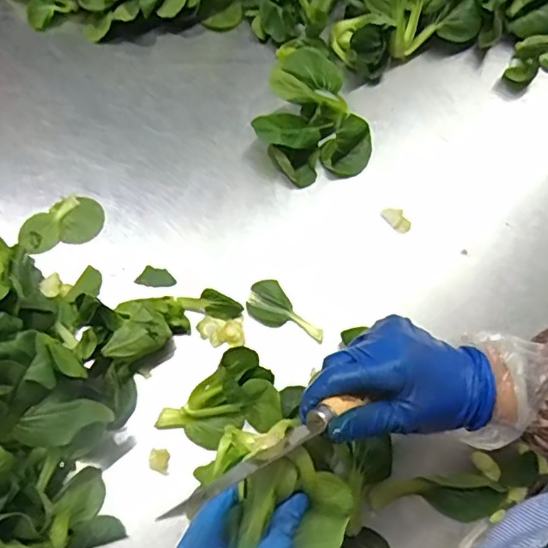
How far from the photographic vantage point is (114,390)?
455mm

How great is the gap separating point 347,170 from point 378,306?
0.149 meters

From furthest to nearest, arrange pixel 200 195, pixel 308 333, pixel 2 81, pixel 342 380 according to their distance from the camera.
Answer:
pixel 2 81 > pixel 200 195 > pixel 308 333 > pixel 342 380

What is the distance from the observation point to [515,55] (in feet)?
1.996

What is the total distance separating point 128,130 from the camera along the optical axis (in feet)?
1.899

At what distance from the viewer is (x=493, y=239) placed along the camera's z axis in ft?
1.748

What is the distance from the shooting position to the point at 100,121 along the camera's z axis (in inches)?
22.90

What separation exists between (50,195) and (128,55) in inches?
7.44

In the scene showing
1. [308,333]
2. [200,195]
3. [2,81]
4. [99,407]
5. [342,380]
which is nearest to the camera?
[342,380]

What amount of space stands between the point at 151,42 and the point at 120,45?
0.035 meters

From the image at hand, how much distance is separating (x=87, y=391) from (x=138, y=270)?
0.407 feet

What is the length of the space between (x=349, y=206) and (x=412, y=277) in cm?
9.3

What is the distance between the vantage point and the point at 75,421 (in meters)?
0.405

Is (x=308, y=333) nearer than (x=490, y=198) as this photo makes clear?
Yes

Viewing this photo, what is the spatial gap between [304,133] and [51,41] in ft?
1.028

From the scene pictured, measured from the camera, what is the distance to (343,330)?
0.484 meters

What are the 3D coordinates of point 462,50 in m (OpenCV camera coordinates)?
(0.211, -0.250, 0.622)

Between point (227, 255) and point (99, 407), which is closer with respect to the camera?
point (99, 407)

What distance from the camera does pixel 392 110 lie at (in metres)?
0.593

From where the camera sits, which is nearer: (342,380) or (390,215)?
(342,380)

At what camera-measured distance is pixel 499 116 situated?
1.952 ft

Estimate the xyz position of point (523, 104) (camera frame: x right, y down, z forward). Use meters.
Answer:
(0.270, -0.184, 0.600)

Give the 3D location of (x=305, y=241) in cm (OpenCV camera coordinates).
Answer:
(3.0, -3.1, 53.0)
